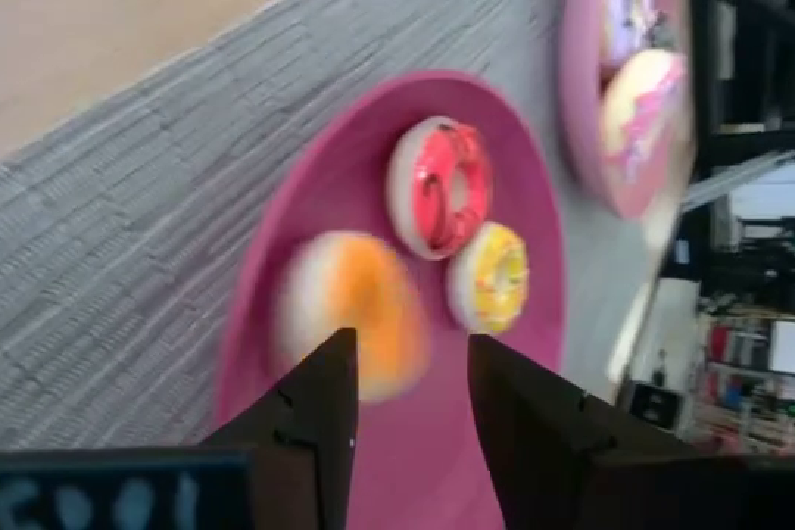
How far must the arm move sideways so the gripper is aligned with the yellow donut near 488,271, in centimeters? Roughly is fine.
Estimate: 4 centimeters right.
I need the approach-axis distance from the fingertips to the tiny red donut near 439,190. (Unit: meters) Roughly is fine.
Estimated 0.08 meters.
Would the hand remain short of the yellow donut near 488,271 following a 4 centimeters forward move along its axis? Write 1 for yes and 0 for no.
1
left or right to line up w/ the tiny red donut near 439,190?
From what I can see, right.
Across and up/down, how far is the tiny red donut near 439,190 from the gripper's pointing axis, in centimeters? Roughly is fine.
It's 1 centimeter right and 2 centimeters up.
